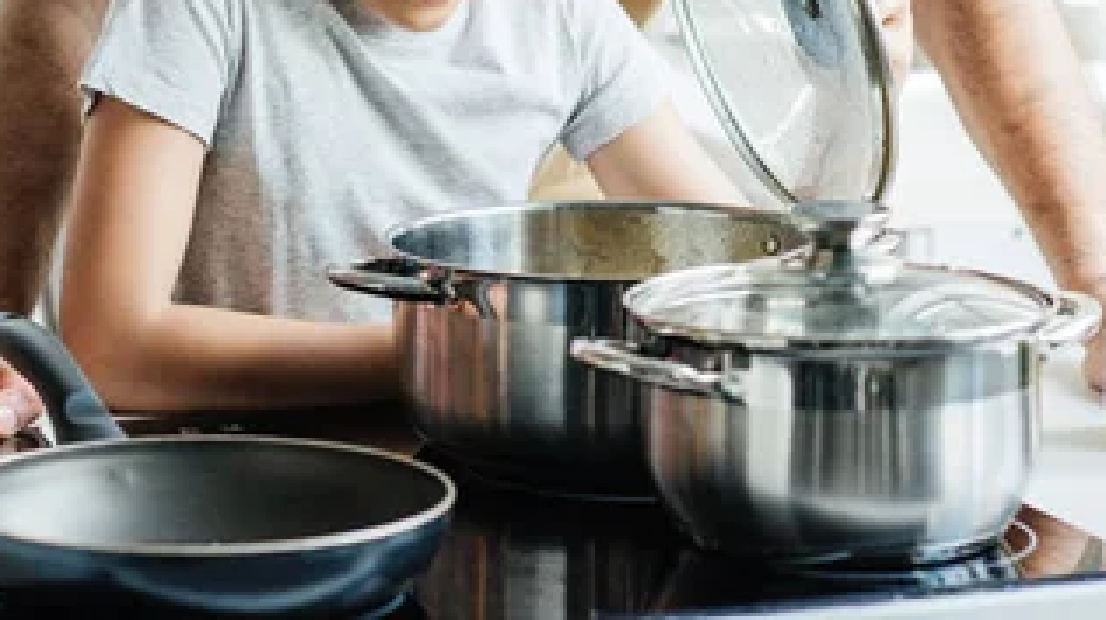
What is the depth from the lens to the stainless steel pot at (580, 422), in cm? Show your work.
Opposite edges: (330, 277), (802, 239)
Actual size parallel to the image plane: about 23.4 cm
Size in the image = sqrt((802 - 330)^2 + (277 - 239)^2) = 474 px
Focal length: about 4450 px
Distance from the camera = focal length * actual size / size in the image = 4450 * 23.4 / 474 = 219.7 cm
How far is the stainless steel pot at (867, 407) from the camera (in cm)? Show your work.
Opposite edges: (573, 340), (1081, 337)
Actual size parallel to the image plane: about 23.5 cm
Size in the image = sqrt((1081 - 573)^2 + (340 - 337)^2) = 508 px
Distance from the camera = focal length * actual size / size in the image = 4450 * 23.5 / 508 = 205.9 cm
